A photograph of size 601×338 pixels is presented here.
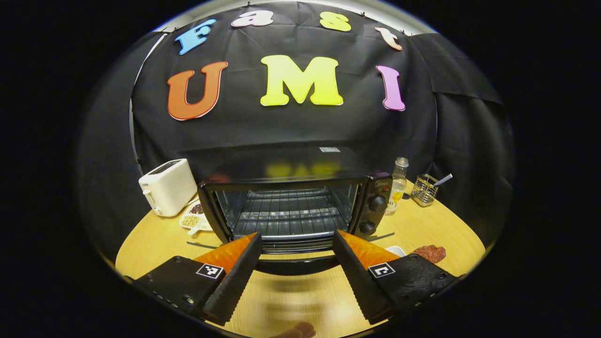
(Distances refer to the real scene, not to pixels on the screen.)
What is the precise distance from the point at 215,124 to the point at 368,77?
0.72 m

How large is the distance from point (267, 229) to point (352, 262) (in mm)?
248

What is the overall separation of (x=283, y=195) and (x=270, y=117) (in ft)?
1.14

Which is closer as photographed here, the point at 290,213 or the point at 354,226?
the point at 354,226

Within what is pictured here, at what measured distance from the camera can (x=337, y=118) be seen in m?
0.57

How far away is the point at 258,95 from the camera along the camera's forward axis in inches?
19.98

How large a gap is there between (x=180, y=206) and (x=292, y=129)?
526 mm

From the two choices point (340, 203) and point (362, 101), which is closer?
point (340, 203)

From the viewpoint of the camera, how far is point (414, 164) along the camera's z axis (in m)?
0.67

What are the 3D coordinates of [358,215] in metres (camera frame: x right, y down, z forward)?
(0.111, 0.092, 0.252)

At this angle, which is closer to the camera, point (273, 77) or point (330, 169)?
point (330, 169)

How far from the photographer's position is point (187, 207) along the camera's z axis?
0.40 meters

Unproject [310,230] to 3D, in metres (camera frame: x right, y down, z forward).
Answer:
(0.024, 0.145, 0.299)

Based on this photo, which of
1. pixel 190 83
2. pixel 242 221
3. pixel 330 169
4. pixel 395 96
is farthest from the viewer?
pixel 395 96

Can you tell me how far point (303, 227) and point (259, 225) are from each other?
97mm

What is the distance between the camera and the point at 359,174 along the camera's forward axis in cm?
22.4

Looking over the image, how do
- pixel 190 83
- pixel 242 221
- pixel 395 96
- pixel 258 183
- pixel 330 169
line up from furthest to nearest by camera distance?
pixel 395 96 → pixel 190 83 → pixel 242 221 → pixel 330 169 → pixel 258 183

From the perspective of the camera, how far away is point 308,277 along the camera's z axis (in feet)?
0.71

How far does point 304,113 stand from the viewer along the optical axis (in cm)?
55.4

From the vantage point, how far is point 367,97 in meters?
0.54

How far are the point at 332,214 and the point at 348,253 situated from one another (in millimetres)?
249

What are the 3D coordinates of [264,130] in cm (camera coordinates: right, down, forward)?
(-13.4, -18.0, 55.5)

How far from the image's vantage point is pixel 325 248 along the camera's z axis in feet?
0.91
